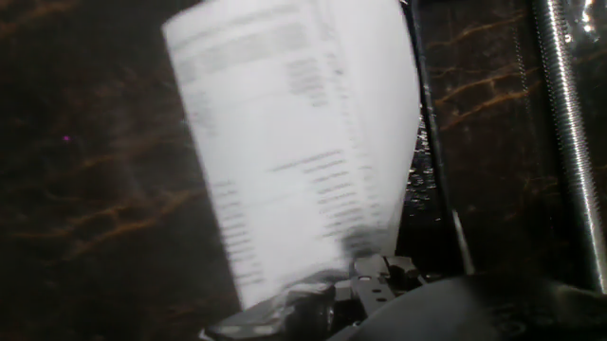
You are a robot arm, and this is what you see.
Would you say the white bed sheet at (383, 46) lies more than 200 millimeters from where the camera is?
white bed sheet not found
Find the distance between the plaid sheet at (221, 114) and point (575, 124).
no plaid sheet in view
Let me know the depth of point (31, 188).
281 millimeters
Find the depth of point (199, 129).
278 millimeters
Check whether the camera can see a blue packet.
nope
